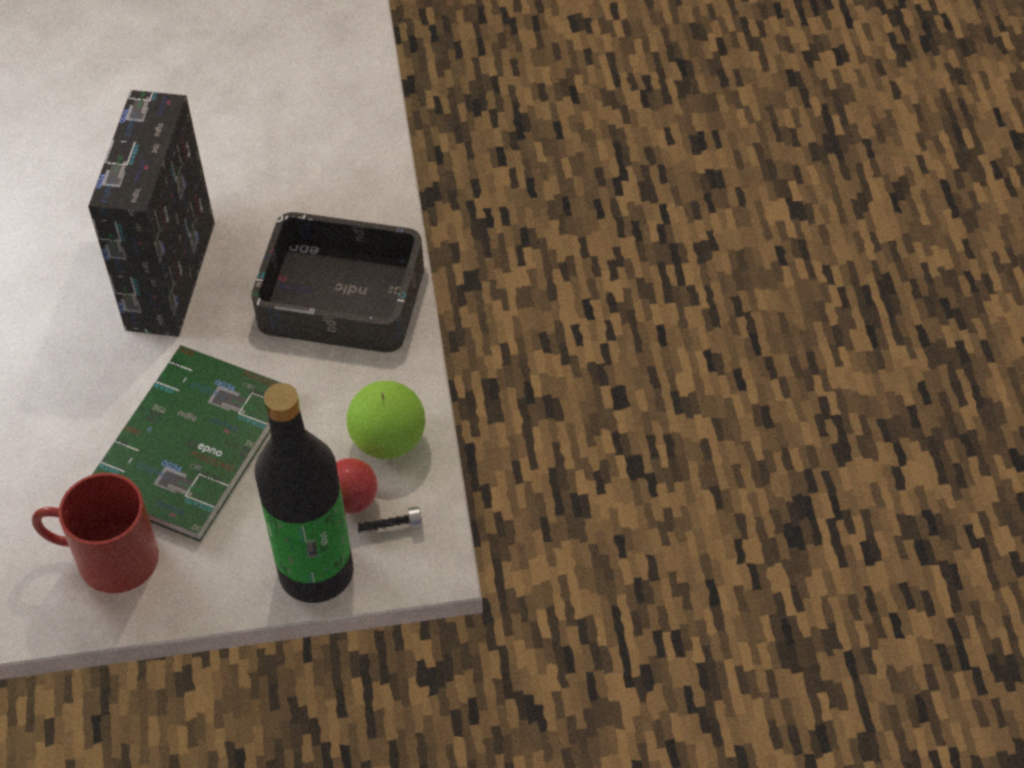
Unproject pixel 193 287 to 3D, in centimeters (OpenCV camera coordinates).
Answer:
(-35.1, -10.6, 222.1)

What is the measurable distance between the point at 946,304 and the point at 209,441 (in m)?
1.666

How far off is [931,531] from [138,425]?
4.808 feet

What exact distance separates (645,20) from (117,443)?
77.14 inches

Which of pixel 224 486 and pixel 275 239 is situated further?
pixel 275 239

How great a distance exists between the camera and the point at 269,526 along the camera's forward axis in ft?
6.242

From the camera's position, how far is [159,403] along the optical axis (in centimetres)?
211.6

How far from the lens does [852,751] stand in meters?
2.907

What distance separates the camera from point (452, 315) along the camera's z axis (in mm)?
3383

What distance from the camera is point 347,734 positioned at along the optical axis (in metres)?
2.941

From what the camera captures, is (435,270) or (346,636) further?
(435,270)

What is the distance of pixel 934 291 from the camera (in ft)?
11.120

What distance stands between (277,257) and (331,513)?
428 mm

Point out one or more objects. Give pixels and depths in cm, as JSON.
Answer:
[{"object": "bolt", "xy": [395, 521], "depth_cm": 202.8}, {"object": "bin", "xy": [338, 282], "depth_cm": 222.3}]

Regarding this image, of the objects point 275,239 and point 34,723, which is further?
point 34,723

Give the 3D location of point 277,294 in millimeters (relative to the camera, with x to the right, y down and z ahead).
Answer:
(-258, -98, 2215)

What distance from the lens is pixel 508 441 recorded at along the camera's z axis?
127.28 inches

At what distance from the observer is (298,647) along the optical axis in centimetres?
302.6
